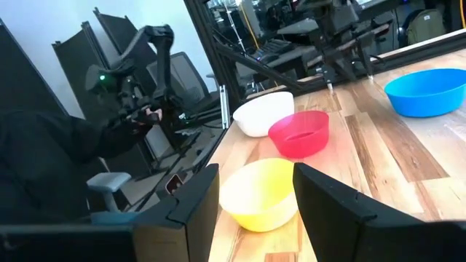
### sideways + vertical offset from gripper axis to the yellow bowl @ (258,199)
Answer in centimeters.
In gripper coordinates, pointing the fingers straight at the yellow bowl @ (258,199) calls for a shift of 2.2 cm to the right and 18.0 cm down.

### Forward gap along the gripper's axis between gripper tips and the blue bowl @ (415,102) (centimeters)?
Moving straight along its axis, the tool tip reaches the level of the blue bowl @ (415,102) after 28.8 cm.

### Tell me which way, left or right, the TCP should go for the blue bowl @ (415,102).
Aligning the TCP with the blue bowl @ (415,102) requires a shift to the right.

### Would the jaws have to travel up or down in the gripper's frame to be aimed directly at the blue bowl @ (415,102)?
In the gripper's own frame, pointing straight at the blue bowl @ (415,102) requires the gripper to move down.

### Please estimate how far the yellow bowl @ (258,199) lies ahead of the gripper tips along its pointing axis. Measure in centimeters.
For the fingertips to be even with the yellow bowl @ (258,199), the arm must advance 22.5 cm.

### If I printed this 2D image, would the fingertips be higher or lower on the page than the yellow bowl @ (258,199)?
The fingertips are higher in the 2D image.

